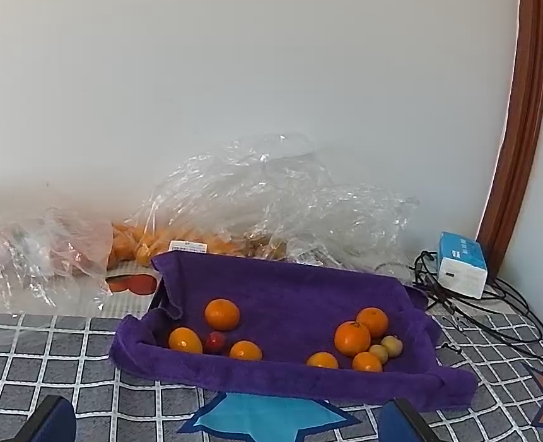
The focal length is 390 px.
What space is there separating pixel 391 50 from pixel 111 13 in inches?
17.95

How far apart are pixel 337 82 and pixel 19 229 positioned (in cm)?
53.6

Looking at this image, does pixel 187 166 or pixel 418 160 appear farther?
pixel 418 160

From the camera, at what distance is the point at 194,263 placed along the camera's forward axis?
52.1cm

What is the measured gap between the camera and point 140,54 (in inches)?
21.20

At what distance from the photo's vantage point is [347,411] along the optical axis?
0.353 metres

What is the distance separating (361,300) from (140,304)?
0.994ft

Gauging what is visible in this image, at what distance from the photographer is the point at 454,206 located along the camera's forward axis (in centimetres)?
74.9

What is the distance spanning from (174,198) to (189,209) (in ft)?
0.096

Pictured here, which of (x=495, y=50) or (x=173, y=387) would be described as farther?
(x=495, y=50)

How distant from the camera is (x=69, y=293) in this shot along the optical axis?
42.0 centimetres

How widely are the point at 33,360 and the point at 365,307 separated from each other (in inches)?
16.91

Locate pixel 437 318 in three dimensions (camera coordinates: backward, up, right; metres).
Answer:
(-0.525, -0.133, 0.249)

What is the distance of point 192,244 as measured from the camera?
0.553m

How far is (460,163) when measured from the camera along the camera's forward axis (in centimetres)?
71.8

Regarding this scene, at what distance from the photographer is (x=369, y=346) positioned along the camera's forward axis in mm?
421

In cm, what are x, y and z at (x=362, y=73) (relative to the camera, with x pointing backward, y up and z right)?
(-62.0, 25.5, 15.8)

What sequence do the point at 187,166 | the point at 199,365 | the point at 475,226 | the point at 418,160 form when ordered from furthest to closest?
the point at 475,226 → the point at 418,160 → the point at 187,166 → the point at 199,365

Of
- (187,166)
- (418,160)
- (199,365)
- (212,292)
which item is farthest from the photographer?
(418,160)

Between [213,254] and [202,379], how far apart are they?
0.215 meters

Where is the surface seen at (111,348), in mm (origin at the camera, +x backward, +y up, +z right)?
(-355, -127, -162)

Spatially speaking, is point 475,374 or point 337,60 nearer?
point 475,374

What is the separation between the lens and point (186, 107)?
58.4cm
